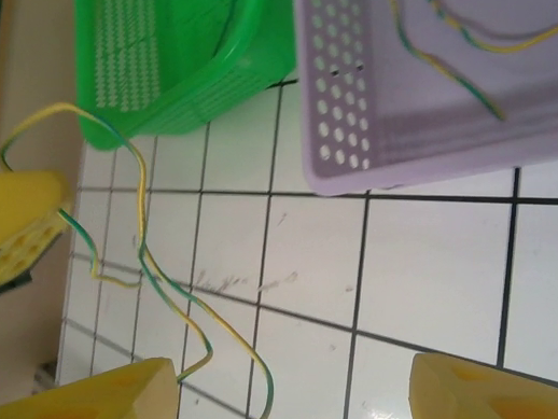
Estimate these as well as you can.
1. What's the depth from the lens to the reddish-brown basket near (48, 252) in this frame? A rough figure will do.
No reddish-brown basket in view, so I can't say.
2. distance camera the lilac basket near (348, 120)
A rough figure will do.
293 mm
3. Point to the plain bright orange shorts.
I can't see the plain bright orange shorts here.
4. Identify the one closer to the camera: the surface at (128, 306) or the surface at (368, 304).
the surface at (368, 304)
